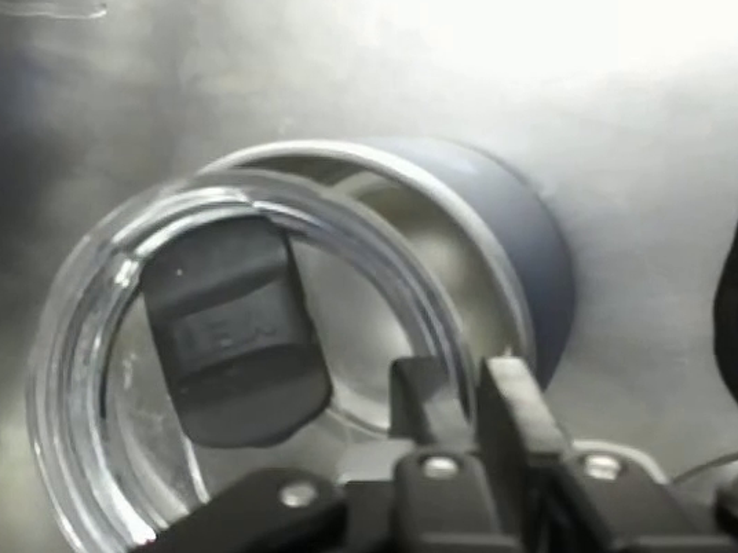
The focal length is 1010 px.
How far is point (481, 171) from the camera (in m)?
0.278
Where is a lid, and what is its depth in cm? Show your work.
Location: (119, 418)
Opposite edges: (28, 411), (430, 272)
Span in the image = sqrt((430 - 28)**2 + (411 - 272)**2) = 425 px
Physical span ~ 8.9 cm
Distance = focal length * physical span / span in the image = 1010 * 8.9 / 425 = 21.2 cm
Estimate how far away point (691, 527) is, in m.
0.112
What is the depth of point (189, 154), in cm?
32.5
